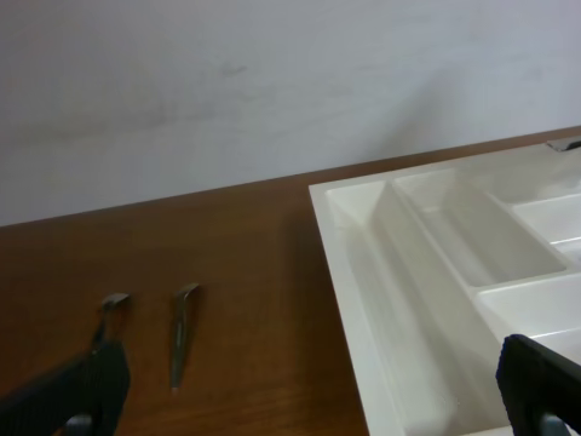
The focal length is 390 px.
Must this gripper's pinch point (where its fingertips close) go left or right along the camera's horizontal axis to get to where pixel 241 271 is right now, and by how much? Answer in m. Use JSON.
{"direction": "left", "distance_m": 0.056}

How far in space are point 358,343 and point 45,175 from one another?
541 millimetres

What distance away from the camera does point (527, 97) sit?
581mm

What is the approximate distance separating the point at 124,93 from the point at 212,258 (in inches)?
10.72

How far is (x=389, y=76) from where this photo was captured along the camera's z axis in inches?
21.88

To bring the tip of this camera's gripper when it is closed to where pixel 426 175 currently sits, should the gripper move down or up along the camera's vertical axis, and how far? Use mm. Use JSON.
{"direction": "up", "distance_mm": 83}

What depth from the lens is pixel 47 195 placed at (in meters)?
0.603

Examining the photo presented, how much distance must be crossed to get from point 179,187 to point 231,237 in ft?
0.583

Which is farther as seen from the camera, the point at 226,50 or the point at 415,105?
the point at 415,105

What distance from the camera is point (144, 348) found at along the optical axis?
1.132 feet

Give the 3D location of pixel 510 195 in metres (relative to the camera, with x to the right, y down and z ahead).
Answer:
(0.265, -0.027, 0.455)

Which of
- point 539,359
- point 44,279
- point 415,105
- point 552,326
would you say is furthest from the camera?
point 415,105

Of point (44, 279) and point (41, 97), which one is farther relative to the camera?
point (41, 97)

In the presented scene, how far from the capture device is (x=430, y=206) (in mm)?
454

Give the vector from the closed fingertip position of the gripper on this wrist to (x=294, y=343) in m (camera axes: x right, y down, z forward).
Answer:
(-0.002, 0.068, 0.224)

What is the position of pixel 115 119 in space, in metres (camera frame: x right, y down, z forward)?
(-0.241, -0.137, 0.559)

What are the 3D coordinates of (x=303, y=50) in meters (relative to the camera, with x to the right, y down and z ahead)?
(0.018, -0.228, 0.533)

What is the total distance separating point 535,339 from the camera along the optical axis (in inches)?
10.91

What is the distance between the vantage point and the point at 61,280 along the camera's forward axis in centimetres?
46.3

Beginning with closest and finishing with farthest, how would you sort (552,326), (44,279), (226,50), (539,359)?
(539,359), (552,326), (44,279), (226,50)

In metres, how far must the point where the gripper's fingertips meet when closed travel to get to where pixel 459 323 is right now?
0.222

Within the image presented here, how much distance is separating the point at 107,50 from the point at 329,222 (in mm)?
378

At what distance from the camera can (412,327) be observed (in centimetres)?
31.1

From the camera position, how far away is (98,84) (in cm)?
53.8

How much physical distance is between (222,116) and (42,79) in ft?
0.761

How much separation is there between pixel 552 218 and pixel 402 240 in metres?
0.145

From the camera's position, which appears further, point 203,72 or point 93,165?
point 93,165
